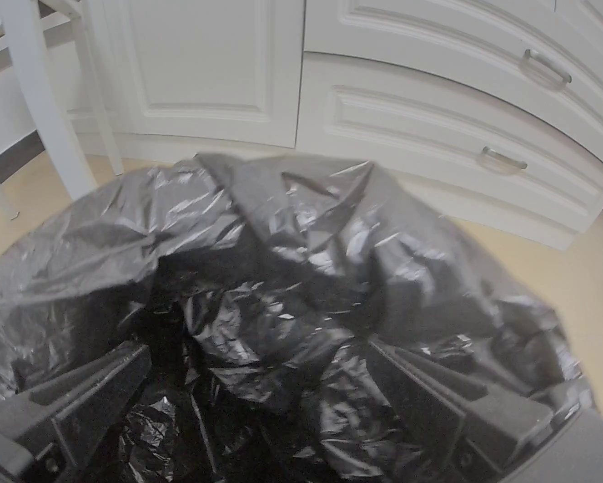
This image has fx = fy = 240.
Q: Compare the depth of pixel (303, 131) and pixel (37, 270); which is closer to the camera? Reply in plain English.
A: Of pixel (303, 131) and pixel (37, 270), the shallower in depth is pixel (37, 270).
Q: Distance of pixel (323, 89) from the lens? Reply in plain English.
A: From the lens, pixel (323, 89) is about 35.3 cm away.
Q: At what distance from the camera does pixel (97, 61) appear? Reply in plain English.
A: The camera is separated from pixel (97, 61) by 30.9 cm.
